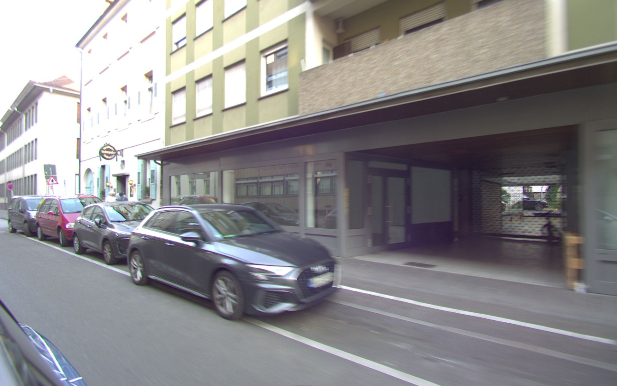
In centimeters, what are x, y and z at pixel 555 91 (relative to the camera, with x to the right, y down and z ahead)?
(391, -152, 498)

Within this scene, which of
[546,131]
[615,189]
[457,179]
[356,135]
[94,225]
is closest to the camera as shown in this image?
[615,189]

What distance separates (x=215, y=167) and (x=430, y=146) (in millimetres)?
7056

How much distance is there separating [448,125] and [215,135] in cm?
780

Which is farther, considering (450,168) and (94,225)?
(450,168)

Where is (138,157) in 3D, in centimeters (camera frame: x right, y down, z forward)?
(-663, -132, 1284)

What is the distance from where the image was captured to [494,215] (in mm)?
14060

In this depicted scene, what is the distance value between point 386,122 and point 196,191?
10.5 m

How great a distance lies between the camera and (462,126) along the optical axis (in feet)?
19.0

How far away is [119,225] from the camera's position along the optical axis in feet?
25.4

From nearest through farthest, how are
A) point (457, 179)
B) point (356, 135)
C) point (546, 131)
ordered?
point (546, 131), point (356, 135), point (457, 179)

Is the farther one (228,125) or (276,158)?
(228,125)

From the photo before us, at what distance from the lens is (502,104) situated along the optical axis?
5.53 m

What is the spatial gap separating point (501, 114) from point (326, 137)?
3729 mm

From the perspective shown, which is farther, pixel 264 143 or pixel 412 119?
pixel 264 143

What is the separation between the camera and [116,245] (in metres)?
7.37

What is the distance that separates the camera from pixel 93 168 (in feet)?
65.1

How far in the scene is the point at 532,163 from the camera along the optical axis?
1068 centimetres

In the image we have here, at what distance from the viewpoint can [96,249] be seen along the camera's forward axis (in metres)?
8.22

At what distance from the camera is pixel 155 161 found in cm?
1375

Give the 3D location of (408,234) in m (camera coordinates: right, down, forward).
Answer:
(3.00, 1.20, 9.17)

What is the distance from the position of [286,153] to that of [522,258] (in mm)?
6205

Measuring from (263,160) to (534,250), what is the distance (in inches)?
304
